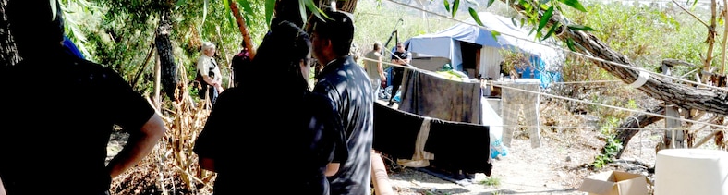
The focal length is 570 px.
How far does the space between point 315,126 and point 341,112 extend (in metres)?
0.52

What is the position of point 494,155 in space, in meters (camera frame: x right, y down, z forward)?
(1.70, 0.76, 7.68)

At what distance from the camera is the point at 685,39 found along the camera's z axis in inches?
521

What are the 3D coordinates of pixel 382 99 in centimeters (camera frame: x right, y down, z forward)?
(43, 4, 1338)

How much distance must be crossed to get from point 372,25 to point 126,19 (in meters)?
24.9

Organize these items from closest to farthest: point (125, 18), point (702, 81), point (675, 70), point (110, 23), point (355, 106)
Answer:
point (355, 106) < point (702, 81) < point (125, 18) < point (110, 23) < point (675, 70)

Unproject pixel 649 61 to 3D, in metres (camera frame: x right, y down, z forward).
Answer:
(6.04, -0.77, 12.73)

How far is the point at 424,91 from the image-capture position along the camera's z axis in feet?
23.7

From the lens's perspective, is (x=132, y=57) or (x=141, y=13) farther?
(x=132, y=57)

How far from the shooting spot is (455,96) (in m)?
6.96

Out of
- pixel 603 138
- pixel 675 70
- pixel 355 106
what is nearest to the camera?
pixel 355 106

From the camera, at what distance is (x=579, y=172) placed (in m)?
7.78

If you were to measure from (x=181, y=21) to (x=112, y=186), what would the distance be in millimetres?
2653

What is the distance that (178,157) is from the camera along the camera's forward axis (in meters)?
4.93

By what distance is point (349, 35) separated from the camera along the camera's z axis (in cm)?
245

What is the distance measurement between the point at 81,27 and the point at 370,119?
6.82 m

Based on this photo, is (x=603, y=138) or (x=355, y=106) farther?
(x=603, y=138)

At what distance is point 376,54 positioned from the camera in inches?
383

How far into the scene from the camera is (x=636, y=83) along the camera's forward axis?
13.2 ft

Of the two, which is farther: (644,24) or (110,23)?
(644,24)

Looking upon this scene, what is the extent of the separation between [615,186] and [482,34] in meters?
12.7

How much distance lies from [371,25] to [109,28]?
21.6 metres

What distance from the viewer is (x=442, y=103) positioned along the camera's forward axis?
708 cm
